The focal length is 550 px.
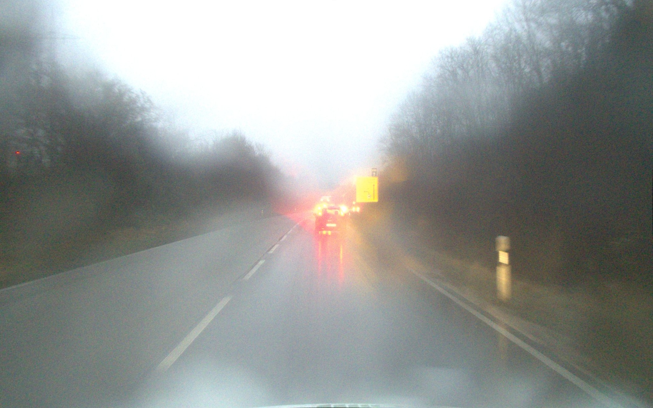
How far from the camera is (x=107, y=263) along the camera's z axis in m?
13.8

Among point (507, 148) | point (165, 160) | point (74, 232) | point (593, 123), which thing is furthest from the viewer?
point (165, 160)

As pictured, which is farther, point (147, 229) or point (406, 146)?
point (406, 146)

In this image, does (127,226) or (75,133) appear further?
(127,226)

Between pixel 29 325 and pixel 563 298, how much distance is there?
8.15 meters

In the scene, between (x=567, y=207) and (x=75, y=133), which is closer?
(x=567, y=207)

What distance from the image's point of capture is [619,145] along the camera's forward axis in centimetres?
1580

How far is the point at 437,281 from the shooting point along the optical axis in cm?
1129

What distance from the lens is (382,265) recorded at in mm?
57514

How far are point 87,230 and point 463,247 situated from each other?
1779 cm

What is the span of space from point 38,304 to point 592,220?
12124 millimetres

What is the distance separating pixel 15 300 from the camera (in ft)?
27.7

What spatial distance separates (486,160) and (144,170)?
2251 centimetres

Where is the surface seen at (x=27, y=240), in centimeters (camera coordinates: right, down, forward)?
(-927, 117, 1671)

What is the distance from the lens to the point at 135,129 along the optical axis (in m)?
32.7

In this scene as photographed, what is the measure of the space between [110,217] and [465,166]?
2222 centimetres

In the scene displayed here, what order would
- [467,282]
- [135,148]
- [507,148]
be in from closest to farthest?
[467,282]
[507,148]
[135,148]

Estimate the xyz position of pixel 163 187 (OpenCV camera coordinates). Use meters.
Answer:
(-10.53, -0.77, 34.43)

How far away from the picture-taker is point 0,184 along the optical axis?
18.9 m

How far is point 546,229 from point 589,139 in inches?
131

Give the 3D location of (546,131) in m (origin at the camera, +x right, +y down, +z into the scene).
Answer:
(6.91, -2.12, 17.66)

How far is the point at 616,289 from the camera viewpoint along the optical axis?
42.7 feet

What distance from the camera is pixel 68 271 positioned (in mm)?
11933
